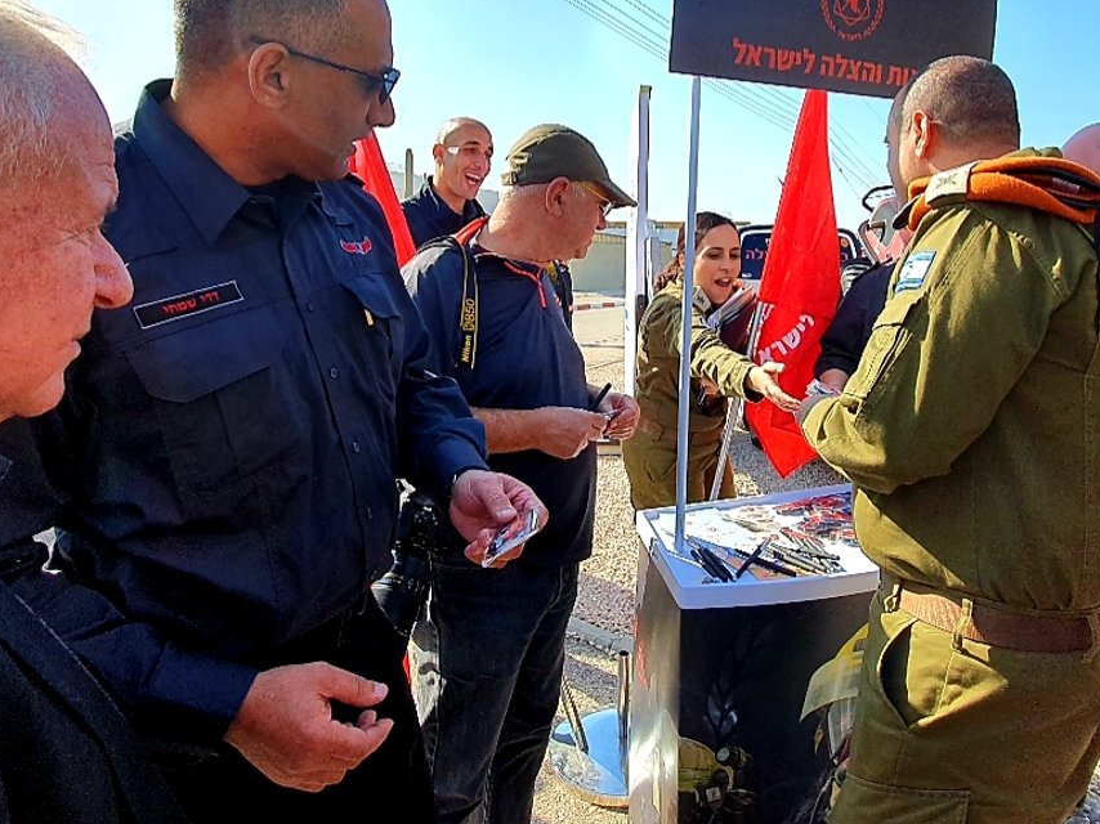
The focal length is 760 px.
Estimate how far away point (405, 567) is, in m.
1.75
